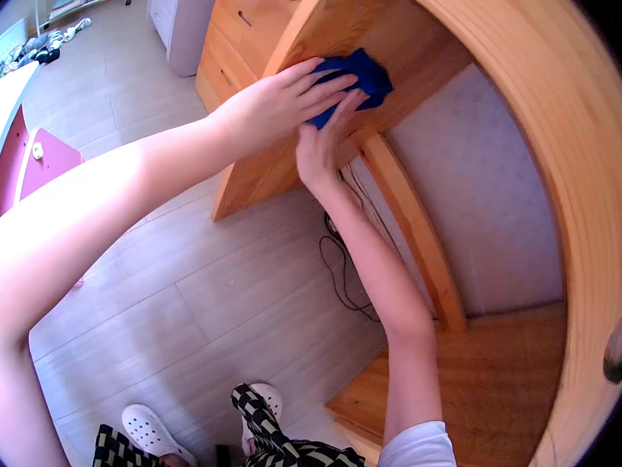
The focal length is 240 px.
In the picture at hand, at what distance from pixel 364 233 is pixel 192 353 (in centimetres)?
46.9

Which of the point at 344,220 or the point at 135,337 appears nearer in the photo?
the point at 344,220

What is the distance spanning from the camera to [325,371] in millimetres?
599

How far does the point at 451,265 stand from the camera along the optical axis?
55.2 centimetres

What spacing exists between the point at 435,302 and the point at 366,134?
0.48 metres

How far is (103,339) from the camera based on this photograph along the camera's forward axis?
35.1 centimetres

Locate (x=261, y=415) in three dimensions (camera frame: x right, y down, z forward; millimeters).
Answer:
(-68, 274, 278)

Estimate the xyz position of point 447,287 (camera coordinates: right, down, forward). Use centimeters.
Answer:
(37.0, 14.2, 56.1)

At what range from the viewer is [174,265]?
0.50 metres

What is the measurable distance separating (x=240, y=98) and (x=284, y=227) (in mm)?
495

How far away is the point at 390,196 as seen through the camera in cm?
60.2

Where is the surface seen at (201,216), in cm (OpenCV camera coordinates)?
(-27.6, -4.3, 56.2)

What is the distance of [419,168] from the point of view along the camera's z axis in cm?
53.3

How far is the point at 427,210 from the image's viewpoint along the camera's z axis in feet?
1.81

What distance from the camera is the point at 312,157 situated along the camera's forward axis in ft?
0.91

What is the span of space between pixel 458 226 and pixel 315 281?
1.368ft

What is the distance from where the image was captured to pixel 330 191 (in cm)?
30.2

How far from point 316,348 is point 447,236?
17.83 inches

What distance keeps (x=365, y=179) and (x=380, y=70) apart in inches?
20.34
